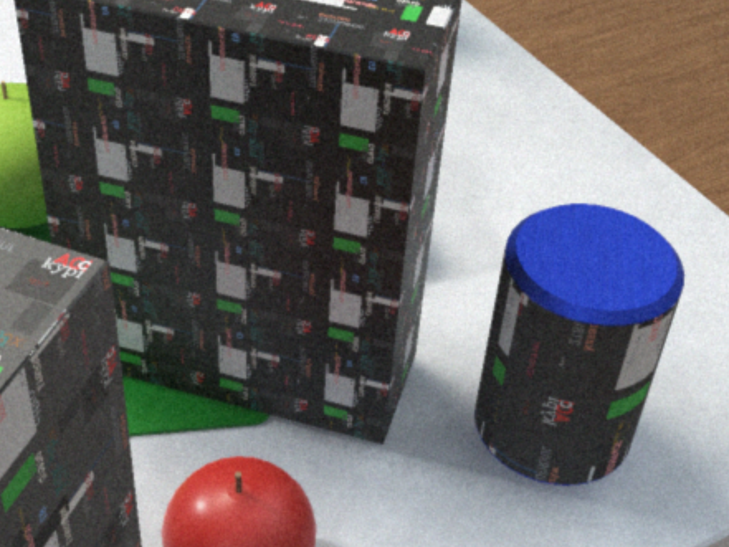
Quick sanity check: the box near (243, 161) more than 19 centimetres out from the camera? Yes.
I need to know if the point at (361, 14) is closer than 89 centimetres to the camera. Yes.
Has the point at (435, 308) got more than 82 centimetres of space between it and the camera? No.
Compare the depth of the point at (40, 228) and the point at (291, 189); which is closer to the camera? The point at (291, 189).
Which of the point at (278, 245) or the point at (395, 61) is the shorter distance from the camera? The point at (395, 61).
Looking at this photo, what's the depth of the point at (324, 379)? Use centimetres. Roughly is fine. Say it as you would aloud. Fifty-two centimetres.
